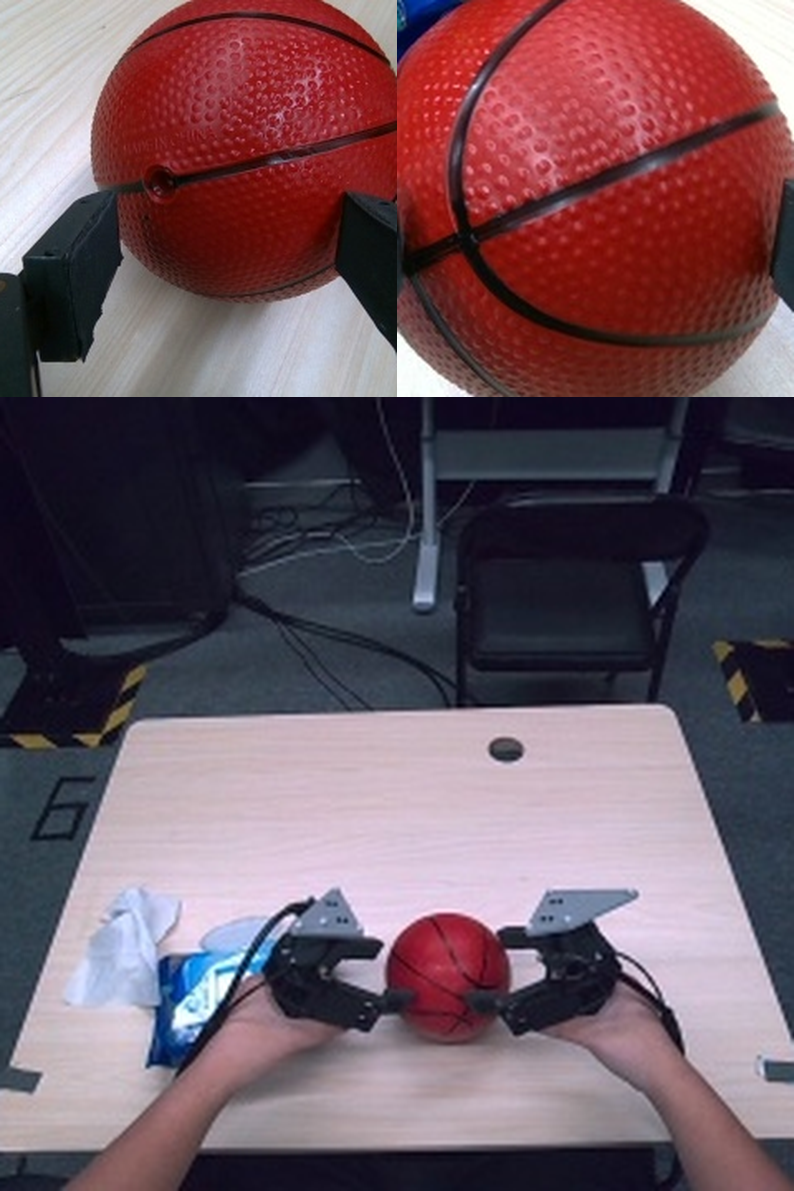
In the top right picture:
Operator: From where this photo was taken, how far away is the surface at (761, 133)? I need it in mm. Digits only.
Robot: 96
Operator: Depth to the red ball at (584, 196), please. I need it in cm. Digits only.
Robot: 8
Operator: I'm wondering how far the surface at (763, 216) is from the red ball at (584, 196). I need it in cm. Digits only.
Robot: 4
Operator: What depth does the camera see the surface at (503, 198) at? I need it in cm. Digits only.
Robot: 8
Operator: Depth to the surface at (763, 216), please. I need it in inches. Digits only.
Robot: 4
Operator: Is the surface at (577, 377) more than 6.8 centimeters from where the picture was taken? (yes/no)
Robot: yes
